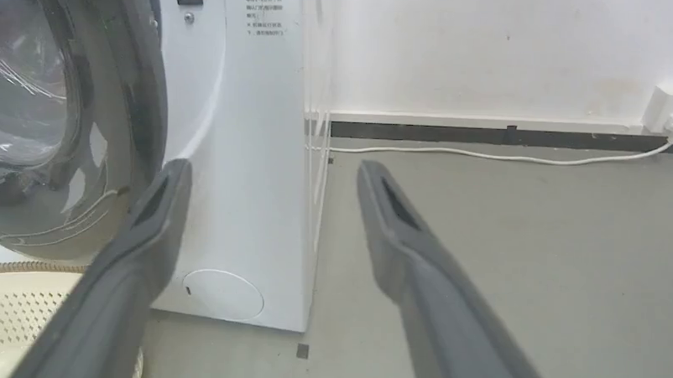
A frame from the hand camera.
Q: Identify whichever of the point at (268, 96) and the point at (555, 120) lies farther from the camera. Answer in a sentence.
A: That would be the point at (555, 120).
Q: Next, the distance between the washing machine near (248, 100) and the point at (331, 372). (Unit: cm) Tell me briefly.
A: Around 40.8 centimeters, point to point.
Q: What depth would a depth sensor at the camera report for the washing machine near (248, 100)? (Unit: cm) Answer in a sentence.
A: The camera is 35.9 centimeters from the washing machine near (248, 100).
